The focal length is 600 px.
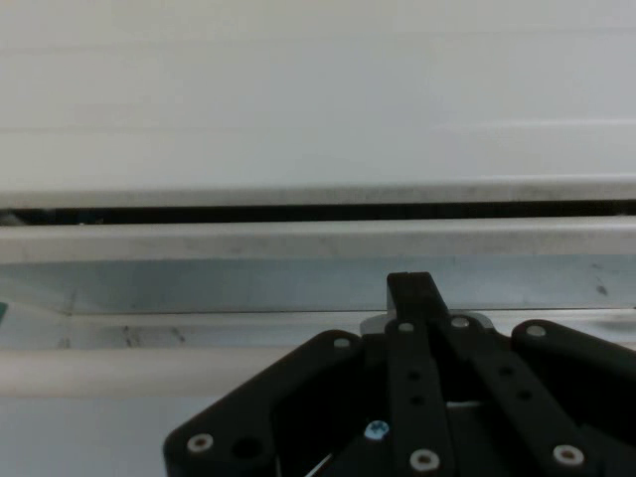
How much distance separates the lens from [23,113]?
0.191m

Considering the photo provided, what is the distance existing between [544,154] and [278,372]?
10.4cm

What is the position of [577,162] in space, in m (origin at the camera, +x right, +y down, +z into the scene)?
(0.075, -0.022, 0.177)

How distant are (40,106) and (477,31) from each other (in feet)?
0.460

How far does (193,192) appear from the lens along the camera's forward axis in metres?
0.181

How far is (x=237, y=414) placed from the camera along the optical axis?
11.4cm

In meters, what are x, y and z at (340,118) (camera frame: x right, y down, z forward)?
(0.007, -0.037, 0.185)

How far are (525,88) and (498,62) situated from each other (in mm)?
12

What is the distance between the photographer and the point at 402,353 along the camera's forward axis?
131 mm

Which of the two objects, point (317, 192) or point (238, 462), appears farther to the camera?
point (317, 192)

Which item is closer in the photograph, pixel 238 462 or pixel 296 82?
pixel 238 462

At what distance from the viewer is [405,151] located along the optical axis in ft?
0.591

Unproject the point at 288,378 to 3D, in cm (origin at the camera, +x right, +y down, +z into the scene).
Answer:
(-0.6, 3.0, 12.6)

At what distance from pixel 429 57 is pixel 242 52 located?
2.34 inches

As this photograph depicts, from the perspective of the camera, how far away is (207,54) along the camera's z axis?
0.639 ft

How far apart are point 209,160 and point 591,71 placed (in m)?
0.120

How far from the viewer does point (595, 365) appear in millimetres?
132

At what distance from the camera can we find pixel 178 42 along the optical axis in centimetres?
19.7

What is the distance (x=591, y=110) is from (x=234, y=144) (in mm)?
108

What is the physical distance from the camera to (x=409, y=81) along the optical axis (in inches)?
7.39
